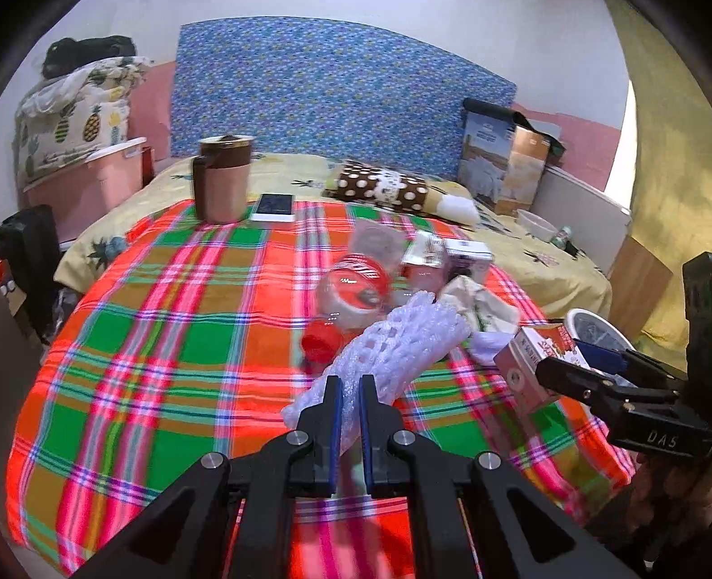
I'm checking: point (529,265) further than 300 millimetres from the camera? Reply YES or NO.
YES
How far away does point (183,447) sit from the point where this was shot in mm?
About 126 millimetres
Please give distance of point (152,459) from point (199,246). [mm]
About 270 millimetres
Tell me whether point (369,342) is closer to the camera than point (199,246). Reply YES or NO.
YES
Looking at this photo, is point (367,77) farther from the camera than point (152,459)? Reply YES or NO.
YES
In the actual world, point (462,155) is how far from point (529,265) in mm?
About 959 millimetres
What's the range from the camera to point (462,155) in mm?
About 1394 millimetres
